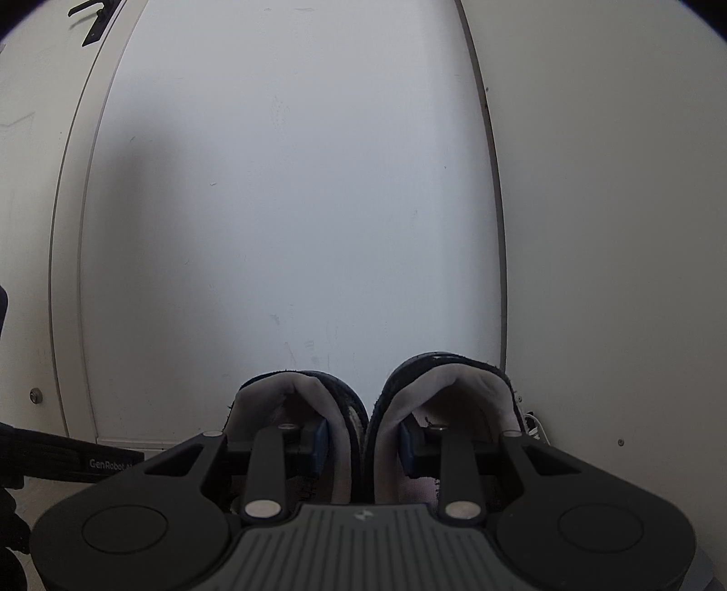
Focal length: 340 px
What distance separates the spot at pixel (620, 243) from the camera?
29.7 cm.
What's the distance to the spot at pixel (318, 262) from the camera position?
48.7 cm.
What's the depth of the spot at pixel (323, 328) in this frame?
49.7 cm.
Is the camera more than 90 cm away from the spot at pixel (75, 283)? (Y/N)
N.
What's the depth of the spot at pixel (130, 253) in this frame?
42.1 cm.
